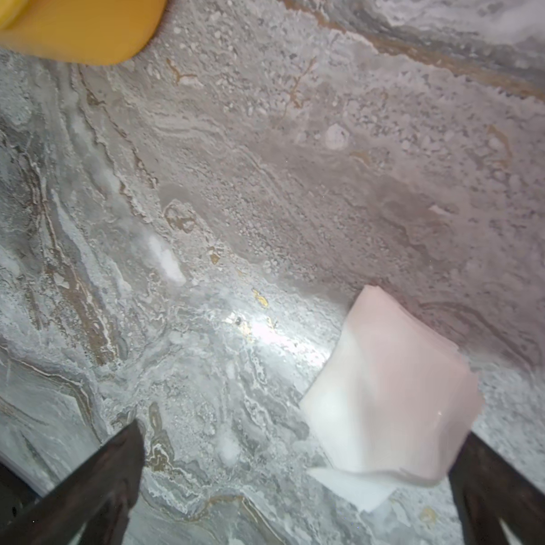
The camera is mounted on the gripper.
**Determine how far the end effector tips are from the yellow plastic tub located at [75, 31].
[a] 17.3 cm [b] 7.7 cm [c] 11.6 cm [d] 25.9 cm**
[a] 17.3 cm

